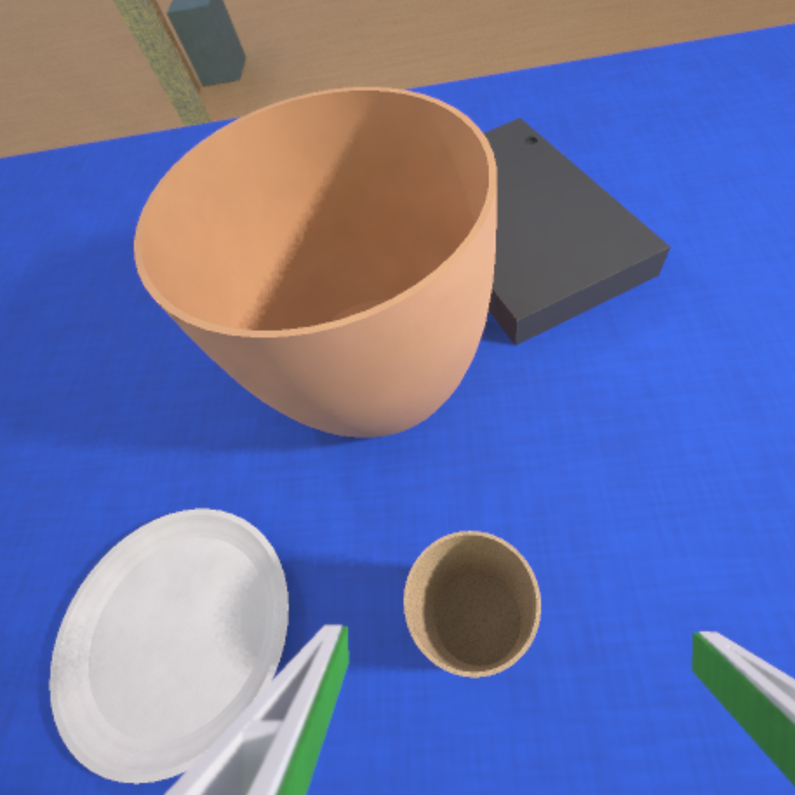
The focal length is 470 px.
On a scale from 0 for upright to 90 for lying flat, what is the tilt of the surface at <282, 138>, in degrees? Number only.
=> 0
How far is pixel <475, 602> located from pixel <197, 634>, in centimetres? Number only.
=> 16.7
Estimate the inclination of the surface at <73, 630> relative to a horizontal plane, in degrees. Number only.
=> 31
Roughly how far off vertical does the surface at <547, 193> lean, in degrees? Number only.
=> 90
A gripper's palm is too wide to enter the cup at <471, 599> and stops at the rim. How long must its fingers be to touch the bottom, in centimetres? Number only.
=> 8.0
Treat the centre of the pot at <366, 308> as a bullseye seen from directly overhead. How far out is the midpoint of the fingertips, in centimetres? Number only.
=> 21.9
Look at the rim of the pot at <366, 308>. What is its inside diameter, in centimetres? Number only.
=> 17.4
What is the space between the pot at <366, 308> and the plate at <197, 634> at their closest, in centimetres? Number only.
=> 7.2
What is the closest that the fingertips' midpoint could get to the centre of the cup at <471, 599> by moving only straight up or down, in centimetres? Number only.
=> 2.5
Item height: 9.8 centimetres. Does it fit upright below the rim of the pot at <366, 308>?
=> Yes.
